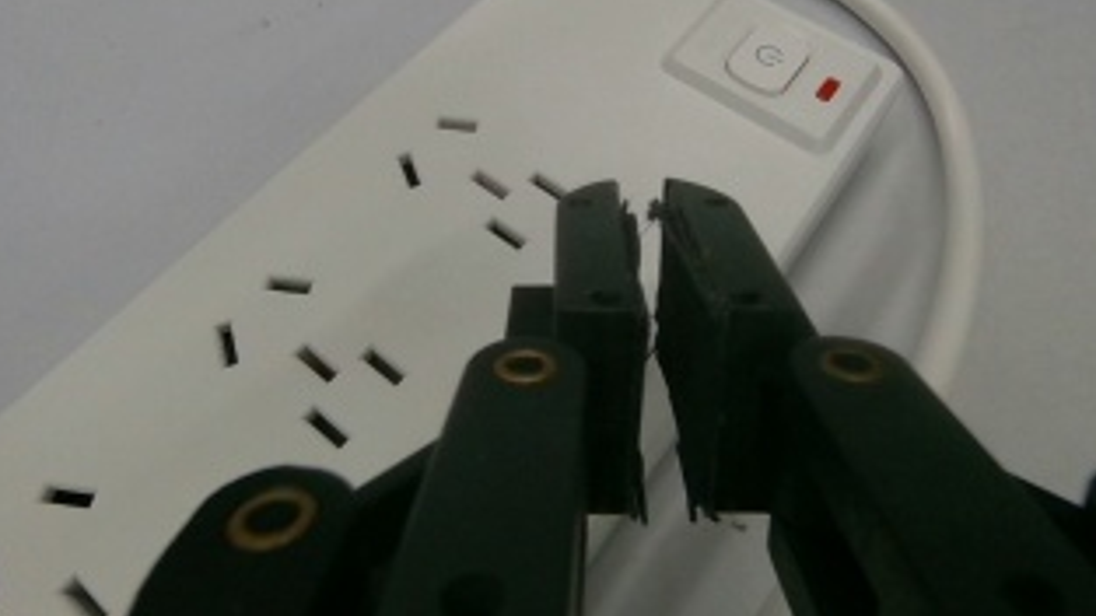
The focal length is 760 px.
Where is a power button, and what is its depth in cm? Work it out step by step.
Position in the image: (768, 57)
Opposite edges: (743, 38), (794, 75)
Apparent size = sqrt((794 - 743)^2 + (75 - 38)^2) = 63 px
Actual size: about 1.3 cm
Depth = focal length * actual size / apparent size = 760 * 1.3 / 63 = 15.7 cm
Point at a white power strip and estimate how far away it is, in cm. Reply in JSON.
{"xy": [614, 71], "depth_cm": 15.7}
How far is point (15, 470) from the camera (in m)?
0.12
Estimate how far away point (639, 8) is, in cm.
16.7
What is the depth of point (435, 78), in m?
0.16
